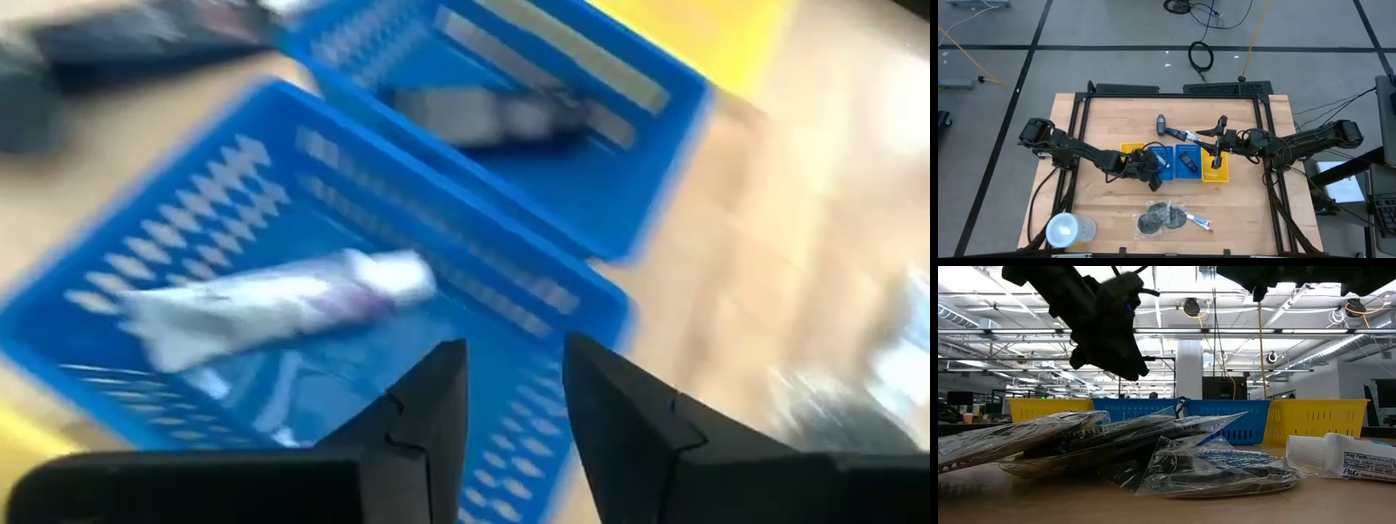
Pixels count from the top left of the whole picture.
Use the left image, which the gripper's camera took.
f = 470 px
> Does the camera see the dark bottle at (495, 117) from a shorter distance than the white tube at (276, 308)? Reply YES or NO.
NO
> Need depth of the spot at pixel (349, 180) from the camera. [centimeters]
18.1 cm
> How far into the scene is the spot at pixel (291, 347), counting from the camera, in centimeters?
18.2 cm
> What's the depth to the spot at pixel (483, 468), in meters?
0.174 m
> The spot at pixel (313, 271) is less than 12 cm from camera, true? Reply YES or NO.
NO
